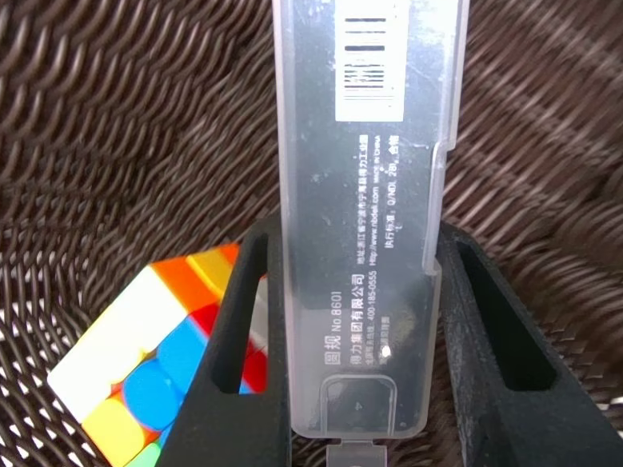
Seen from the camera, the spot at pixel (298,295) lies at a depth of 14.3 cm.
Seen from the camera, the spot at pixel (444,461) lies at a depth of 14.1 cm.
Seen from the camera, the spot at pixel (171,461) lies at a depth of 8.2 cm.
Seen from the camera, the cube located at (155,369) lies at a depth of 14.3 cm.
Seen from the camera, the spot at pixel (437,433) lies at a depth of 15.1 cm.
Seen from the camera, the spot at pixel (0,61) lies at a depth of 14.3 cm.
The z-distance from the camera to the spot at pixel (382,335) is 14.4 cm.
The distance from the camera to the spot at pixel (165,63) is 17.8 cm.
